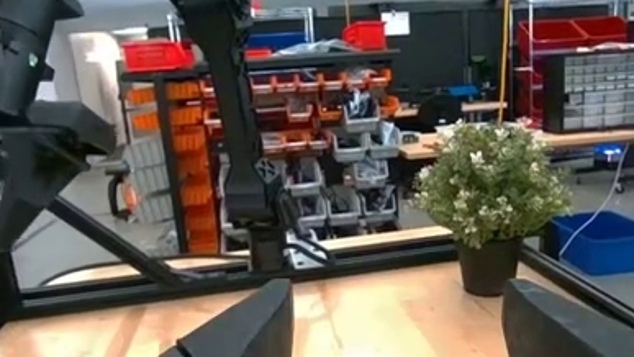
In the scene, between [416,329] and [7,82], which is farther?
[416,329]

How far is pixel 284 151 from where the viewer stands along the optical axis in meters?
2.310

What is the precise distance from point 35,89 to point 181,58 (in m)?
2.322

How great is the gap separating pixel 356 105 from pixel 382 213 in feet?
1.640

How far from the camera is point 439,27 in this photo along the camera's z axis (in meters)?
4.554

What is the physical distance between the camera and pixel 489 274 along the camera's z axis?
62.8 cm

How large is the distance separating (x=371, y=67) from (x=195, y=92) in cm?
86.7

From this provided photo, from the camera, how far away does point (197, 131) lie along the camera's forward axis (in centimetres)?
268.5

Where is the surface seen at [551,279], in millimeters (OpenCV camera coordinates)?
(308, 132, 672)

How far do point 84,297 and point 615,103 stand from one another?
8.371 feet

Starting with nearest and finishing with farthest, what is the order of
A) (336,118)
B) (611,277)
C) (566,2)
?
1. (336,118)
2. (611,277)
3. (566,2)

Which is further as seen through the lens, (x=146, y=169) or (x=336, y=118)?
(x=146, y=169)

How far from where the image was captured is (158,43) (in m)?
2.619

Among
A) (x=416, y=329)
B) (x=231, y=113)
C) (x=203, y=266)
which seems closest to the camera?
(x=416, y=329)

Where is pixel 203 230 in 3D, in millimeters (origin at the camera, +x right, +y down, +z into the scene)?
(-588, 274, 2801)

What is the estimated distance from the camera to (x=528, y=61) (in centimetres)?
410.9

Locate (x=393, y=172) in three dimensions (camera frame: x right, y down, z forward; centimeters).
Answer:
(35.0, -2.3, 238.1)

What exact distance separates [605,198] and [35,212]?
3.673m

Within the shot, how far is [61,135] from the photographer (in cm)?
35.0

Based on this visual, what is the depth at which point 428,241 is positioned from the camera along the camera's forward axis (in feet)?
2.726

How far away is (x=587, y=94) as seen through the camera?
2484mm

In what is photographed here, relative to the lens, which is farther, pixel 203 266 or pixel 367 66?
pixel 367 66

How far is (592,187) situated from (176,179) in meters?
2.847
